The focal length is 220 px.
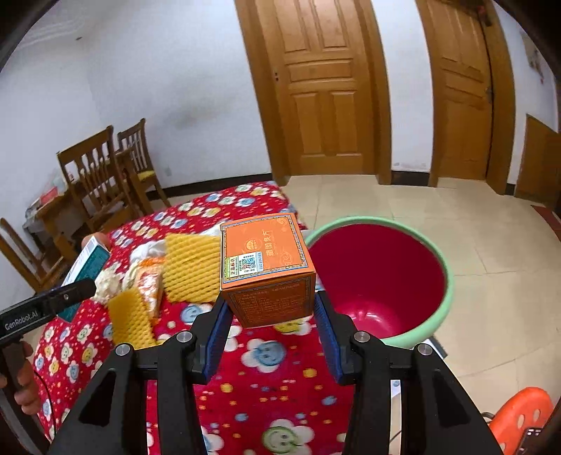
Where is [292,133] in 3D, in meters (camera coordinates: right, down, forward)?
(0.143, -0.908, 1.693)

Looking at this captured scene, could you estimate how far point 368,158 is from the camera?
1642 mm

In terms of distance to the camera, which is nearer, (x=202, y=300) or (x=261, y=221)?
(x=261, y=221)

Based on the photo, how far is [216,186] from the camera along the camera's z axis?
1.962m

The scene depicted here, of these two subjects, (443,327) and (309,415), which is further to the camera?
(443,327)

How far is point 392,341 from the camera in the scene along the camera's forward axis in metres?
0.180

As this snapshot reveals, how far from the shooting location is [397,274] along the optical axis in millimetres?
365

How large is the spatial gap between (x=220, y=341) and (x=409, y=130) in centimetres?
174.3

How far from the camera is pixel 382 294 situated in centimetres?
41.5

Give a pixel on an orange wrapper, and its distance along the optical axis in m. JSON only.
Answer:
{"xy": [149, 284], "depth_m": 0.240}

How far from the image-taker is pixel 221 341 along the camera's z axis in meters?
0.086

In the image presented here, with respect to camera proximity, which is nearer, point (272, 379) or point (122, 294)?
point (272, 379)

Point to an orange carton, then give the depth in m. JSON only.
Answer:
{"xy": [266, 265], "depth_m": 0.096}

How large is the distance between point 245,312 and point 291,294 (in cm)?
2.6

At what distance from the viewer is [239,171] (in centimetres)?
182.8

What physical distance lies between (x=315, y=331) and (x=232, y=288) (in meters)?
0.128

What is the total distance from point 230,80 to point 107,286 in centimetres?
167.9

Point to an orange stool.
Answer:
(519, 416)

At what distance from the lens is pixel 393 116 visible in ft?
3.926

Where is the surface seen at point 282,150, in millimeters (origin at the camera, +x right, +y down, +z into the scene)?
(54, -770, 1757)
